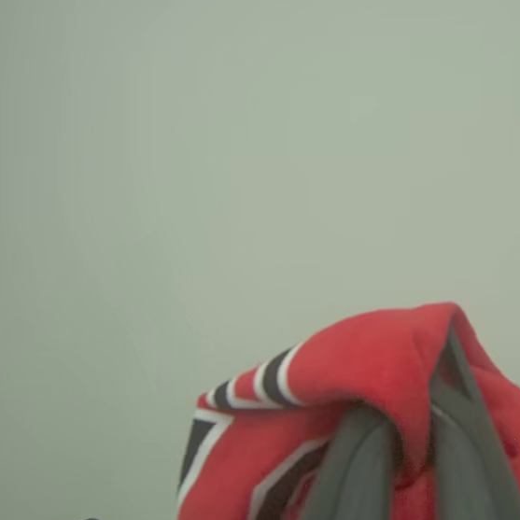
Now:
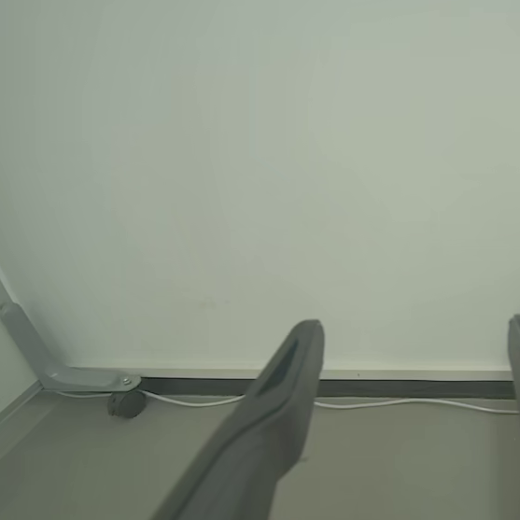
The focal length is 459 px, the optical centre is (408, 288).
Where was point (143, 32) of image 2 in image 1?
[41, 286]
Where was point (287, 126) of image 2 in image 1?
[172, 353]
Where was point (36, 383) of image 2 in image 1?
out of view
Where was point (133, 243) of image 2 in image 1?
[6, 475]
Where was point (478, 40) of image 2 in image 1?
[329, 279]
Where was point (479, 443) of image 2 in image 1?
out of view
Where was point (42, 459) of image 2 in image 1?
out of view
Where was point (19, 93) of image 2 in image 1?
out of view
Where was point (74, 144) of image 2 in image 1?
out of view
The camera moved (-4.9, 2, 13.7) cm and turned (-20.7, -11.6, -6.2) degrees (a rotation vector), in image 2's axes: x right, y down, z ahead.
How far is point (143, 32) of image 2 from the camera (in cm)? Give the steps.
Match in image 1: (41, 286)
Lens distortion: too large to triangulate
Estimated depth ~ 60.2 cm
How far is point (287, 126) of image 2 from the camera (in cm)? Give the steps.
Match in image 1: (172, 353)
Lens distortion: small
Corrected for the turn = (172, 353) rotated by (20.7, 11.6, 6.2) degrees = (280, 166)
Shift in y = 166 - 126 = 40 px
Pixels from centre = 166 - 288 = -122 px
Depth = (focal length * move down - pixels from centre * move ahead) / shift = (459 * 2 - (-122) * 13.7) / 40 = (918 - (-1671.4)) / 40 = 2589.4 / 40 = 64.7 cm
